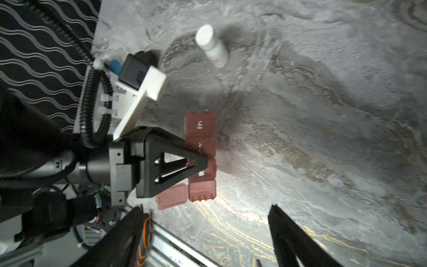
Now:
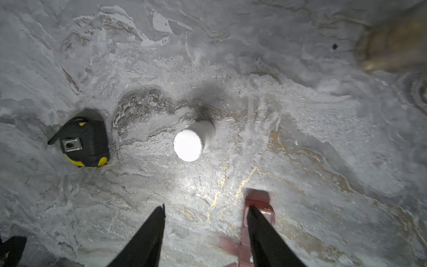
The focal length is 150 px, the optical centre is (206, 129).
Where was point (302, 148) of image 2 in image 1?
[296, 67]
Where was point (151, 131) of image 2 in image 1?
[185, 62]
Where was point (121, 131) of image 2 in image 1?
[167, 63]
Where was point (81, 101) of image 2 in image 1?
[149, 46]
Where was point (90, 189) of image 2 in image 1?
hidden
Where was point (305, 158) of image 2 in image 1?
[299, 75]
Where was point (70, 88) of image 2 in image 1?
[145, 38]
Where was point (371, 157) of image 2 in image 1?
[362, 71]
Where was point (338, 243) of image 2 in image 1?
[327, 160]
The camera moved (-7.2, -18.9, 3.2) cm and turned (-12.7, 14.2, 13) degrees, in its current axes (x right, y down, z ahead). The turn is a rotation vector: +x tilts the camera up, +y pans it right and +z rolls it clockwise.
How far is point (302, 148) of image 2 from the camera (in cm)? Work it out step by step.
Match in image 1: (296, 67)
Lens distortion: small
With the camera's turn undone = (296, 67) rotated by (12.7, -14.2, -13) degrees = (240, 17)
Parallax in y = 17 - 148 = -131 px
Pixels from centre = 17 - 129 = -112 px
Depth = (focal length × move down - pixels from centre × move ahead) / parallax = (150 × (-18.9) - (-112) × 3.2) / (-131) = (-2835 - (-358.4)) / (-131) = -2476.6 / (-131) = 18.9 cm
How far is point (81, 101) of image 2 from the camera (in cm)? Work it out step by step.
Match in image 1: (149, 46)
Lens distortion: small, but non-square pixels can throw off triangulation
Depth ≈ 26.1 cm
